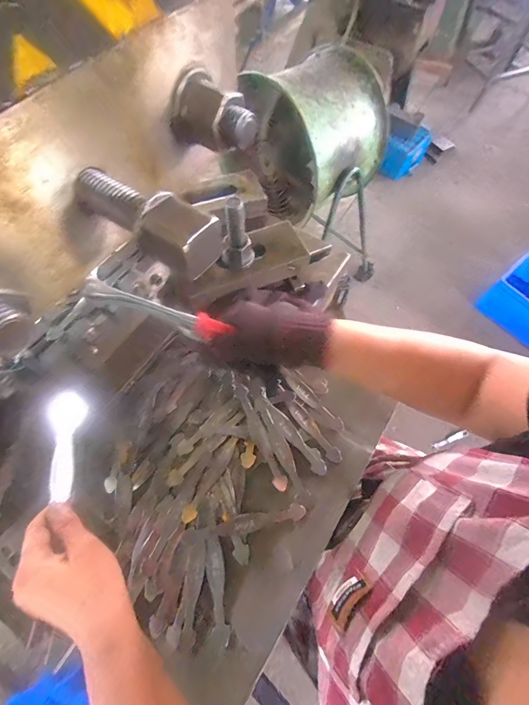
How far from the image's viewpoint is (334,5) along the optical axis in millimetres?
1383

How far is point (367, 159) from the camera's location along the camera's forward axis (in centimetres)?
103.8

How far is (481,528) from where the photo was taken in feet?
0.71

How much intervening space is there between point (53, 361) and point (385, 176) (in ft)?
7.00

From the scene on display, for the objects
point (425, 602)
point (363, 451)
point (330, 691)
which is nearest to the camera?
point (425, 602)

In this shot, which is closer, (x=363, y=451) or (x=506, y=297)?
(x=363, y=451)

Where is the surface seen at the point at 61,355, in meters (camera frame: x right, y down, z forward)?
(-0.252, 0.004, 0.408)

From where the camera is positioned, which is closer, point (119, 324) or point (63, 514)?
point (63, 514)

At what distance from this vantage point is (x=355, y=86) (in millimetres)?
931

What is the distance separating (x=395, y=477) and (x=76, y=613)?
0.963ft

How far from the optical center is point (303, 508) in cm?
40.4

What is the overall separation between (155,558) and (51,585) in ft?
0.46

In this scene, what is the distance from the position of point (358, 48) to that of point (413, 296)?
4.175 ft

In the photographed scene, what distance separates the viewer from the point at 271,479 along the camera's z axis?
1.377 feet

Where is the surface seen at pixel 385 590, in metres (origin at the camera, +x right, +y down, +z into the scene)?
(0.086, 0.169, 0.233)

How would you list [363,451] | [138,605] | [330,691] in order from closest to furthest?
1. [330,691]
2. [138,605]
3. [363,451]

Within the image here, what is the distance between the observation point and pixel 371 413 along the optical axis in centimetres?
45.6

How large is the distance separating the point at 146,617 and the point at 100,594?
116 millimetres

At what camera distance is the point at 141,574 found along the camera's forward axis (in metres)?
0.37

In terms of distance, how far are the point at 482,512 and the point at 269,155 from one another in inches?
41.46

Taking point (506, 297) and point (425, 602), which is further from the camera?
point (506, 297)

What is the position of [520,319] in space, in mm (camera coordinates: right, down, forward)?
(1144, -146, 1468)

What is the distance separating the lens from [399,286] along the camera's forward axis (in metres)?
1.62
